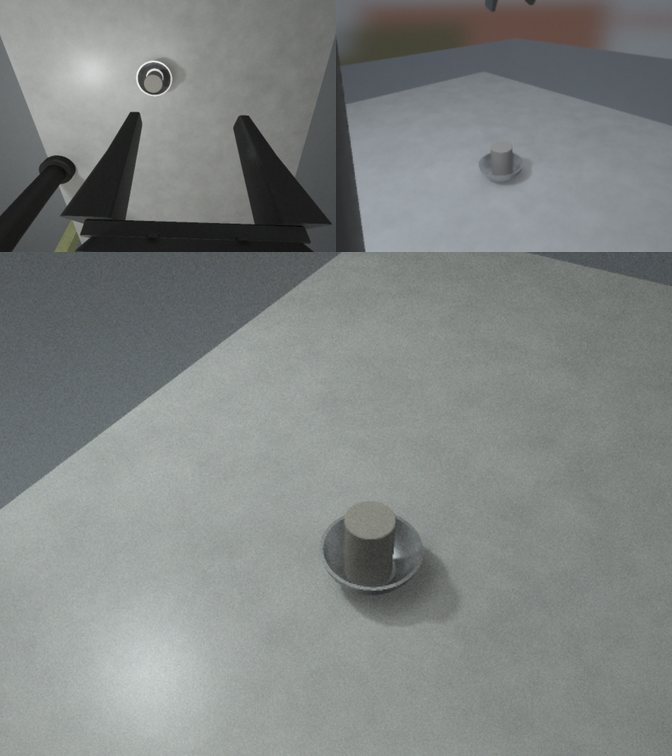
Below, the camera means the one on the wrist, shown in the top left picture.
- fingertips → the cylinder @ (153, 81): 23.0 cm
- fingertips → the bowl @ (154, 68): 29.0 cm
